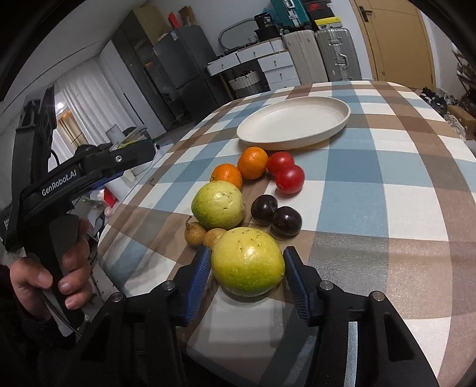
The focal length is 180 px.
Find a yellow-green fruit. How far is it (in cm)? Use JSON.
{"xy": [247, 257], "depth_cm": 10.3}
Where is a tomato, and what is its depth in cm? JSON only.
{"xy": [290, 178], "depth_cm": 17.1}
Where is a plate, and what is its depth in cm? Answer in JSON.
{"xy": [301, 121], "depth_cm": 29.0}
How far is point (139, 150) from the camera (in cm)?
12.6
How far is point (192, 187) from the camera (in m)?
0.278
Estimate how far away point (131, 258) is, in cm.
22.0
